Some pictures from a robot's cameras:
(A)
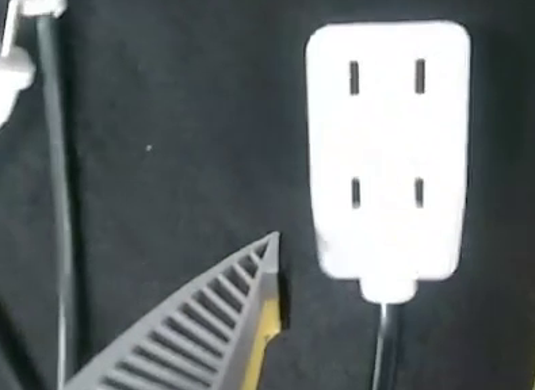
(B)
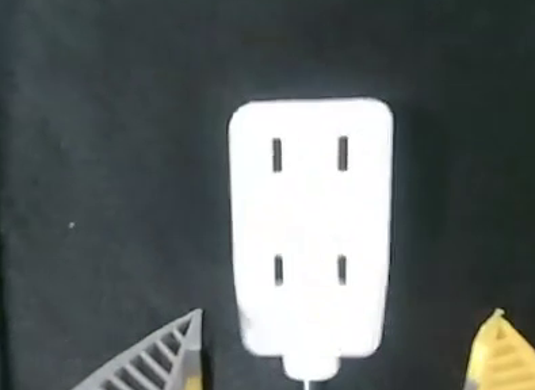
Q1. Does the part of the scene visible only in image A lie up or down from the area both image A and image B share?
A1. down

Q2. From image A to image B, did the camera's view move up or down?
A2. up

